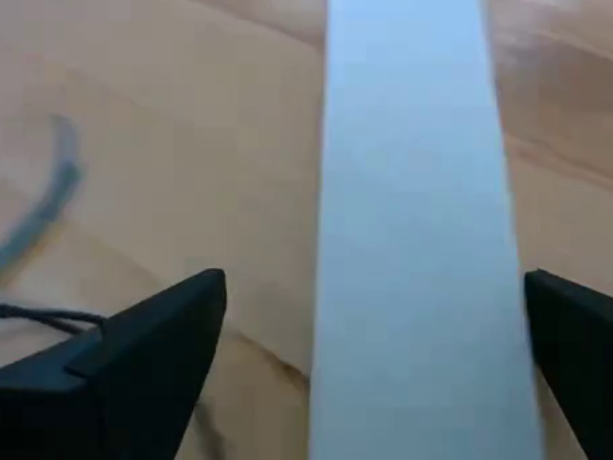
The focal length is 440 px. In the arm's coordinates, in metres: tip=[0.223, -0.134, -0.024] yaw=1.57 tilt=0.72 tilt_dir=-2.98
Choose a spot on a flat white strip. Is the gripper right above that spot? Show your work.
Flat white strip: pixel (405, 219)
Spot straight below the gripper: (387, 292)
Error right in the image ≈ 0.006 m
Error up in the image ≈ 0.016 m
Image right, in the arm's axes = (cos(yaw), sin(yaw)) = (cos(1.57), sin(1.57)) = (0.001, 1.000)
Image up, in the arm's axes = (-sin(yaw), cos(yaw)) = (-1.000, 0.001)
Move = error right · image right + error up · image up = 0.006 · (0.001, 1.000) + 0.016 · (-1.000, 0.001) = (-0.016, 0.006) m
Goal = tip + move = (0.223, -0.134) + (-0.016, 0.006) = (0.207, -0.128) m
Length of the move = √((-0.016)² + 0.006²) = 0.017 m
Lined up (within 0.02 m)? 0.017 < 0.02, so yes
